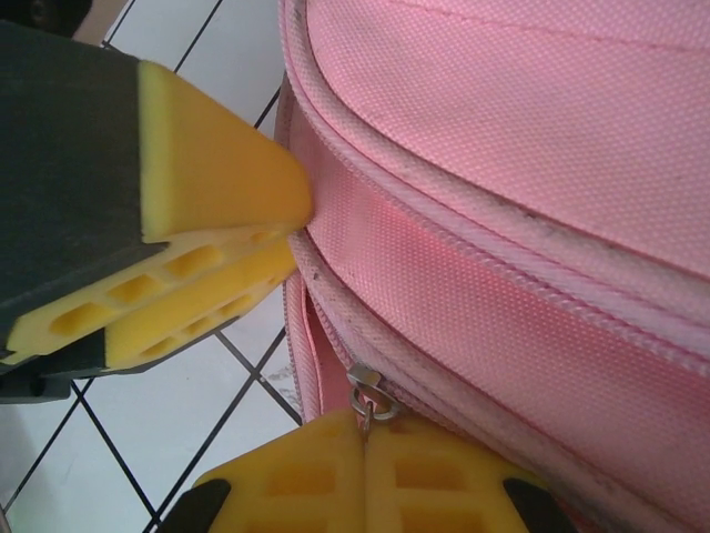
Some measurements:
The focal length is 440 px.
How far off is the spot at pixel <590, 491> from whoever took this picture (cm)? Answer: 6.3
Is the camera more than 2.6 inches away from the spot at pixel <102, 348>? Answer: Yes.
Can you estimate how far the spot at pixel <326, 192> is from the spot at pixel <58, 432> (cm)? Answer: 29.4
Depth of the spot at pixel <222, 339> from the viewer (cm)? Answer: 24.5
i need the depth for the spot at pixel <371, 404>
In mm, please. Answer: 81
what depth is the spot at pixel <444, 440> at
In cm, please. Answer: 7.4
